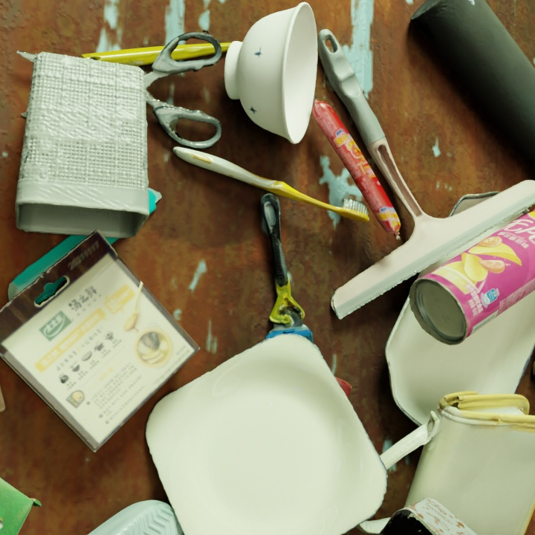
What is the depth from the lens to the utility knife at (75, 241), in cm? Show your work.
Edge pixels: (8, 287), (160, 194)
True size parallel to the image plane ≈ 14.5 cm
Size in the image = √((160 − 8)² + (287 − 194)²) = 178 px
Focal length ≈ 680 px
Distance = focal length × true size ÷ size in the image = 680 × 14.5 ÷ 178 = 55.4 cm
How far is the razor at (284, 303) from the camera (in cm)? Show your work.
Edge pixels: (273, 193), (279, 335)
True size parallel to the image plane ≈ 12.8 cm
Size in the image = √((279 − 273)² + (335 − 193)²) = 142 px
Distance = focal length × true size ÷ size in the image = 680 × 12.8 ÷ 142 = 61.3 cm
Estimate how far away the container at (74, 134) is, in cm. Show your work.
Edge pixels: (76, 56), (76, 235)
True size parallel to the image plane ≈ 13.3 cm
Size in the image = 235 − 56 = 179 px
Distance = focal length × true size ÷ size in the image = 680 × 13.3 ÷ 179 = 50.5 cm
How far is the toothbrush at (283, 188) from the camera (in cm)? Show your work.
Edge pixels: (174, 152), (368, 214)
True size parallel to the image plane ≈ 18.3 cm
Size in the image = √((368 − 174)² + (214 − 152)²) = 204 px
Distance = focal length × true size ÷ size in the image = 680 × 18.3 ÷ 204 = 61.0 cm
